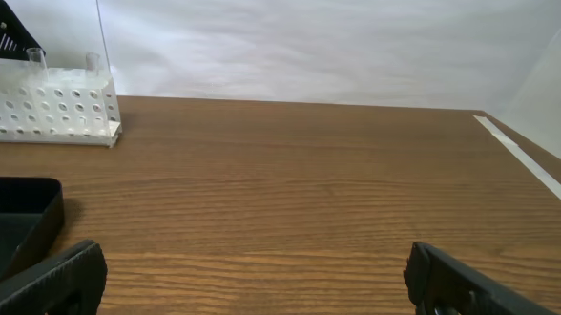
> Operator check: the white perforated plastic rack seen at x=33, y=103 left or right of TCP?
Left
> How far does the hand need to go straight ahead to be even with the white perforated plastic rack?
29.5 cm
